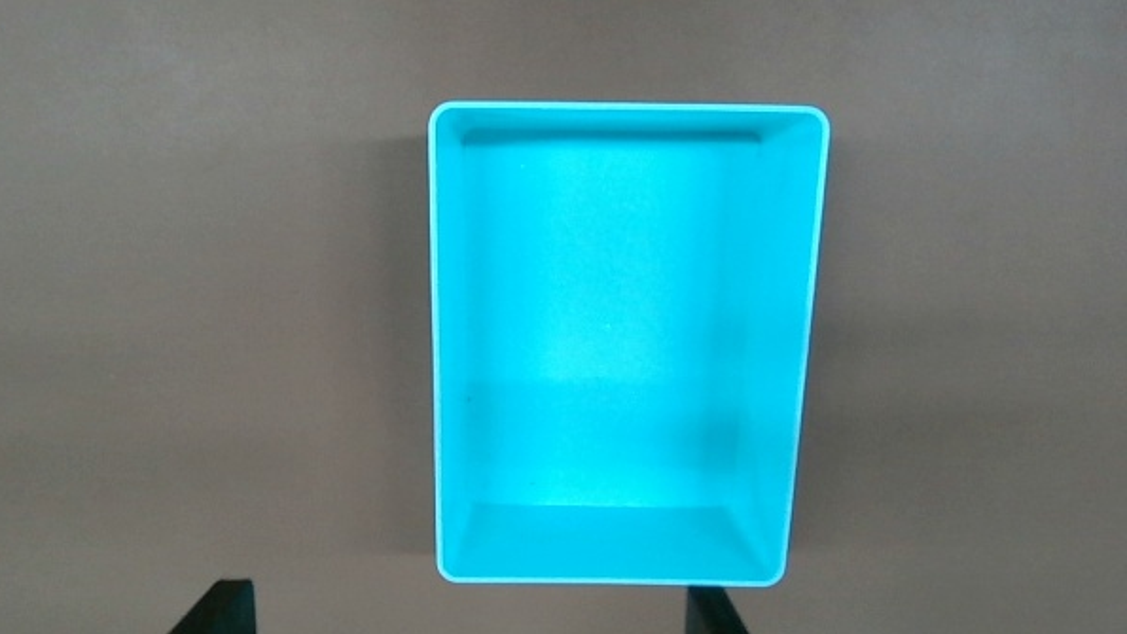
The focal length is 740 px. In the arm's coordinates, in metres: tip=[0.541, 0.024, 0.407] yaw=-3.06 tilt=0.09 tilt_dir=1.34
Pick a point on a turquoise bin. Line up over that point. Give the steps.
Turquoise bin: at (624, 246)
Going straight down, the gripper lands at: (519, 310)
Gap right in the picture ~ 0.077 m
Gap up in the picture ~ 0.046 m
Picture right, in the arm's axes = (cos(yaw), sin(yaw)) = (cos(-3.06), sin(-3.06)) = (-0.997, -0.082)
Picture up, in the arm's axes = (-sin(yaw), cos(yaw)) = (0.082, -0.997)
Move = gap right * picture right + gap up * picture up = 0.077 * (-0.997, -0.082) + 0.046 * (0.082, -0.997) = (-0.073, -0.052) m
Goal = tip + move = (0.541, 0.024) + (-0.073, -0.052) = (0.468, -0.028) m
Distance to move = sqrt((-0.073)**2 + (-0.052)**2) = 0.090 m
Lined up to begin with (within 0.02 m)? 0.090 >= 0.02, so no
